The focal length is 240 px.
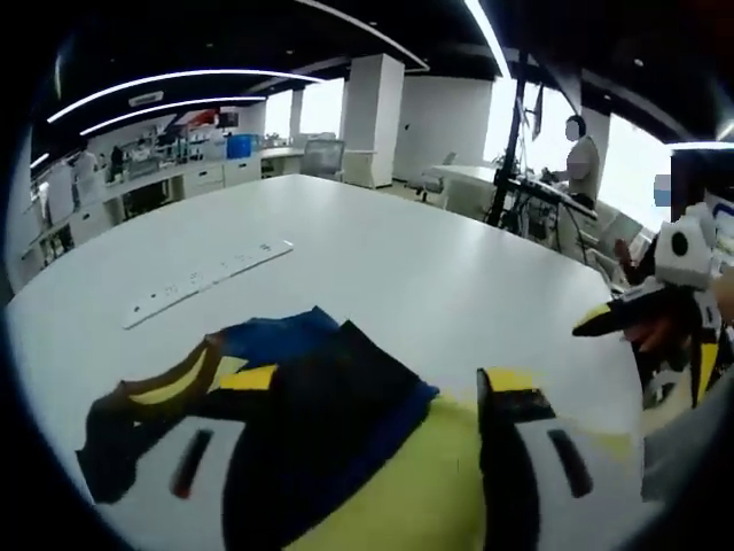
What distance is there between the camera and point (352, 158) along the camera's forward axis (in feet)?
11.626

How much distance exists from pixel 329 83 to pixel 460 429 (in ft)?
20.765

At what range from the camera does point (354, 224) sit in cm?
48.4

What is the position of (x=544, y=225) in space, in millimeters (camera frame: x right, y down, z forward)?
(1501, -399, 1785)

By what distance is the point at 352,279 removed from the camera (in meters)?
0.313

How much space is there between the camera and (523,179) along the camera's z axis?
1.848 ft

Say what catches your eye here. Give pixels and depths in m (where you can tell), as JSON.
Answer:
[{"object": "white power strip", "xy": [207, 279], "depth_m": 0.271}, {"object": "yellow cloth", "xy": [413, 482]}, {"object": "table", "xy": [436, 264], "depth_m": 0.373}, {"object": "person", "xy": [582, 155]}, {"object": "white pillar", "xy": [373, 121], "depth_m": 3.600}]

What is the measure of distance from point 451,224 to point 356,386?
474mm

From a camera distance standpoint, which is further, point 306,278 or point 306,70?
point 306,70

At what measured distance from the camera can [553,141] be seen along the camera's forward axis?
2768 mm

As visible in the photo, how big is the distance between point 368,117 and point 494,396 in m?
4.446

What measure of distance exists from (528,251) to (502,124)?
4.568m

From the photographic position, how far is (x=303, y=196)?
64.4cm

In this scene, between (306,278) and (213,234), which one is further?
(213,234)

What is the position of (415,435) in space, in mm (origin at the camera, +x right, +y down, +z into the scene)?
(27, 118, 142)

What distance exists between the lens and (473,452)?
12.7cm

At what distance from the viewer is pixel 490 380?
0.093 m

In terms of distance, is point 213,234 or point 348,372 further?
point 213,234
